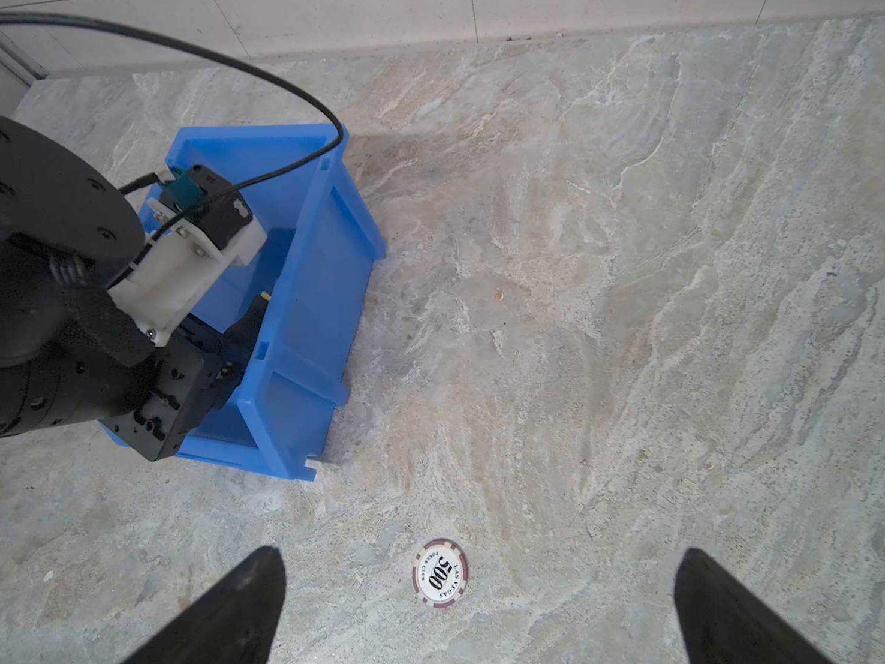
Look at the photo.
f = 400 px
- Does the end effector have to travel left to line up with the poker chip near x=441, y=562? Write 1 for yes and 0 for no.
- 1
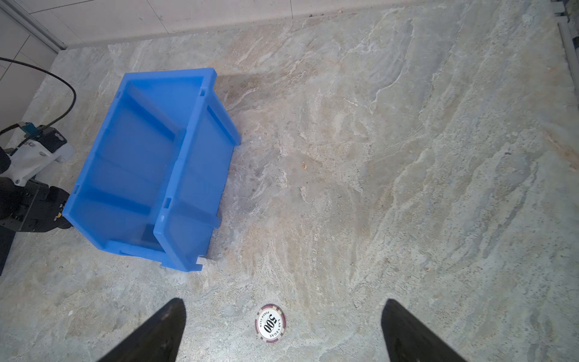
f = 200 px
- Does the end effector have to travel left to line up with the bin near x=141, y=206? Write 1 for yes and 0 for no.
- 1
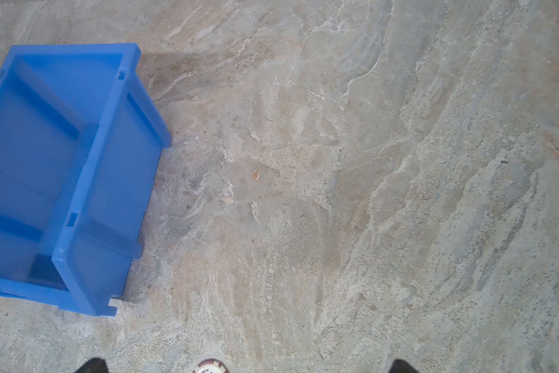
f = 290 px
- Does the end effector have to travel left to line up with the bin near x=30, y=227? Write 1 for yes and 0 for no.
- 1
